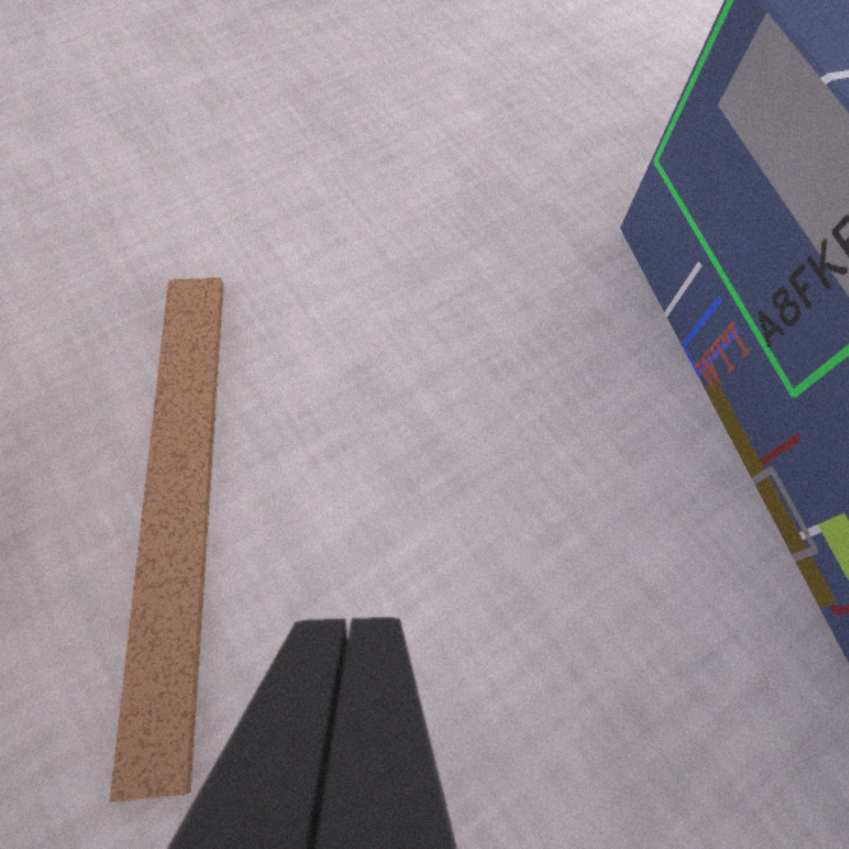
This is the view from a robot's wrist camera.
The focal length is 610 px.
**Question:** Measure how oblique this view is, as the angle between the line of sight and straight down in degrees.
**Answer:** 25 degrees

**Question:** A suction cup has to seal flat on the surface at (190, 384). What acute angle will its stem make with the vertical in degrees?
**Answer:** 0 degrees

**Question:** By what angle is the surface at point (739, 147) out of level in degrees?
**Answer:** 90 degrees

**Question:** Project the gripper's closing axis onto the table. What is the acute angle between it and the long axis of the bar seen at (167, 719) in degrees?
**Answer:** 87 degrees

